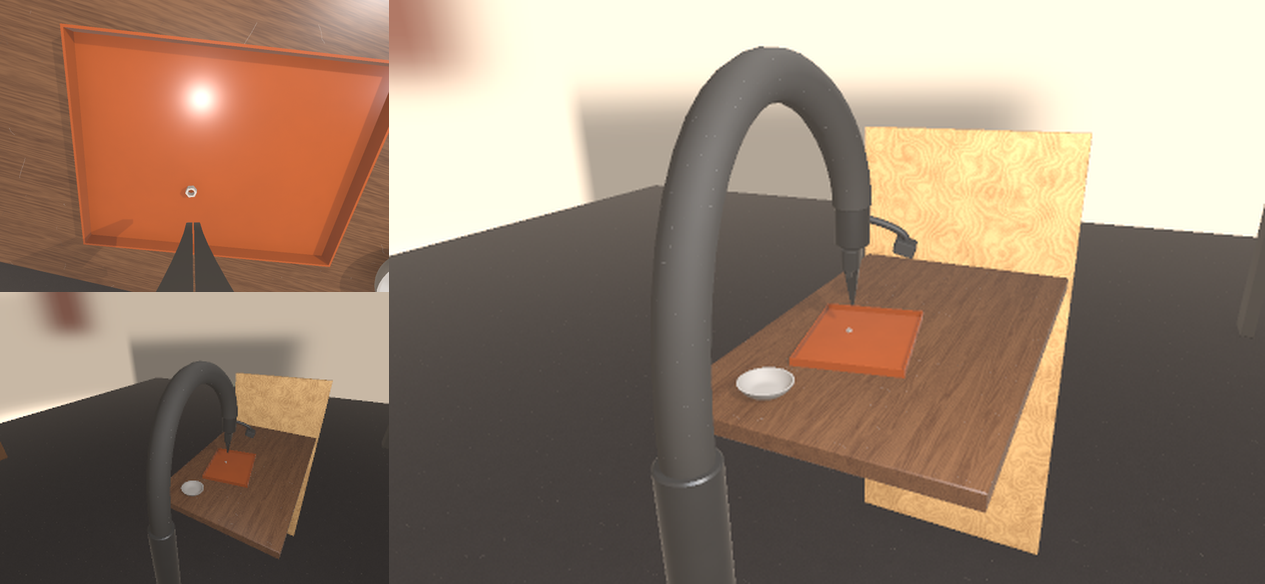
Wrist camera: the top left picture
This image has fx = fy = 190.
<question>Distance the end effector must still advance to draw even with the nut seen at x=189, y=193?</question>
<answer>Still 0.054m.</answer>
